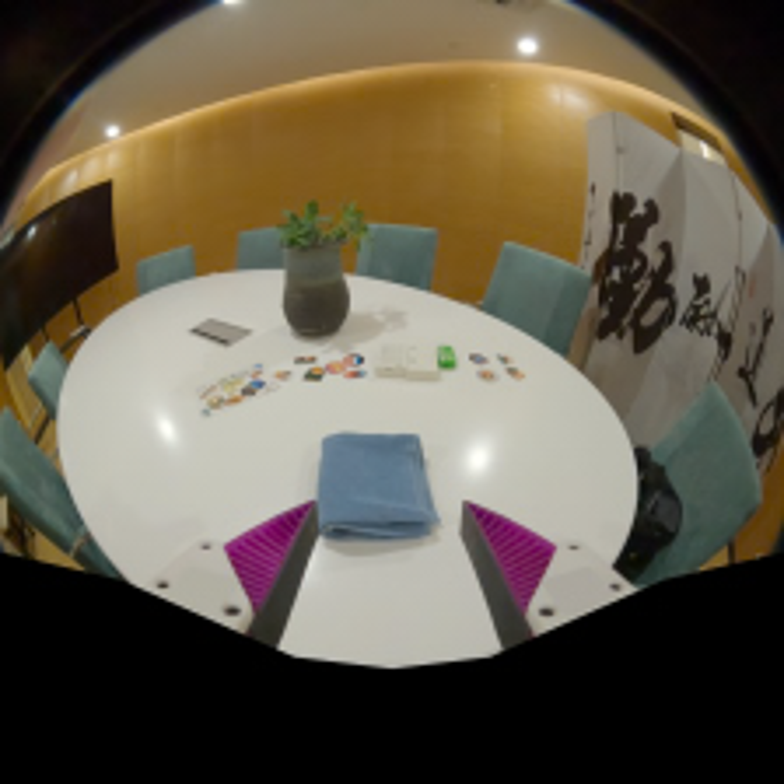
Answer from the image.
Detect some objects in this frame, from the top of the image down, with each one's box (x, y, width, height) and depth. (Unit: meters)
green plant: [276, 200, 92, 48]; 0.681 m
teal chair: [357, 224, 81, 66]; 1.650 m
teal chair: [234, 228, 50, 42]; 1.749 m
teal chair: [480, 242, 112, 115]; 1.208 m
dark gray vase: [284, 245, 66, 91]; 0.798 m
teal chair: [136, 245, 60, 49]; 1.582 m
gray notebook: [192, 318, 60, 28]; 0.949 m
folded blue towel: [318, 434, 120, 105]; 0.440 m

